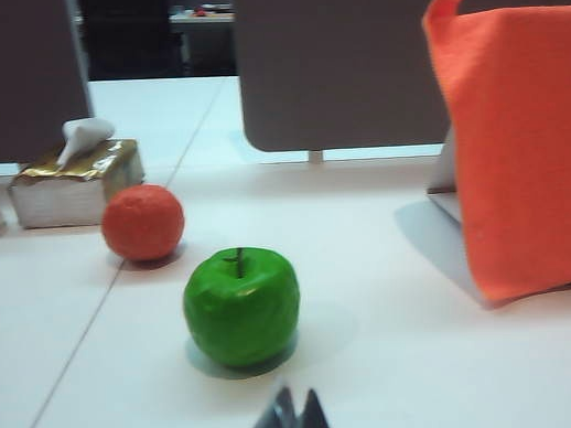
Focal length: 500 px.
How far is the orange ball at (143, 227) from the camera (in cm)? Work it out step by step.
True size ≈ 7.2 cm
Edges: (138, 184), (148, 261)
Size in pixels = sqrt((148 - 138)^2 + (261 - 184)^2) = 78 px
Distance from the camera = focal length * true size / size in pixels = 500 * 7.2 / 78 = 46.2 cm
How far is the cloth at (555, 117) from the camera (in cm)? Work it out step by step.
True size ≈ 22.9 cm
Edges: (555, 7), (555, 286)
Size in pixels = 286 - 7 = 279 px
Distance from the camera = focal length * true size / size in pixels = 500 * 22.9 / 279 = 41.0 cm
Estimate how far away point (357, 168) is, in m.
0.72
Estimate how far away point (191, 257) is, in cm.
49.3
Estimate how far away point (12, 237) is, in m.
0.54
